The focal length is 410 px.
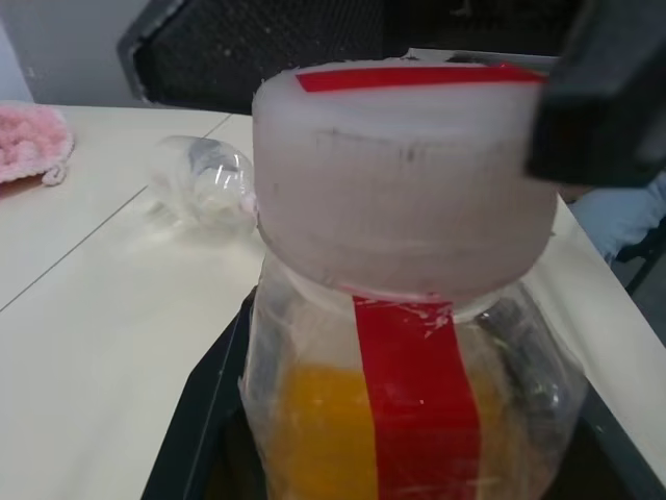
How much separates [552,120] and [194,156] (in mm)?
294

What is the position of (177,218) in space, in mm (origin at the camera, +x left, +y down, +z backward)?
(136, -28, -347)

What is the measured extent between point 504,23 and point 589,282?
0.25 metres

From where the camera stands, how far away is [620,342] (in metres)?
0.24

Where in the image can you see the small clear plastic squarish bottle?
(406, 405)

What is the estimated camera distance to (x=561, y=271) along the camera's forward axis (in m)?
0.29

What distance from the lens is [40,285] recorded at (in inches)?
10.82

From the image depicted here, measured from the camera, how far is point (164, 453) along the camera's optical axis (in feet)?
0.19

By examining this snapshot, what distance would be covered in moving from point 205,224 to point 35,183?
22.9 centimetres

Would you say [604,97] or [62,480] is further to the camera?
[62,480]

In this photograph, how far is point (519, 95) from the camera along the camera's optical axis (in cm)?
6.2

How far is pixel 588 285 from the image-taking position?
10.94 inches

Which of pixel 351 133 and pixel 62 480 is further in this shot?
pixel 62 480

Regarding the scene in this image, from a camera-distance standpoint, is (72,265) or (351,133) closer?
(351,133)

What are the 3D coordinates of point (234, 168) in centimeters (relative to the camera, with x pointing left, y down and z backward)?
(7.6, -6.1, -30.3)

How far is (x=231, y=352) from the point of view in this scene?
0.226 feet

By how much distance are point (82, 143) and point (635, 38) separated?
60.0 centimetres

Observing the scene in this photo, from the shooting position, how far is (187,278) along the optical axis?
10.97 inches
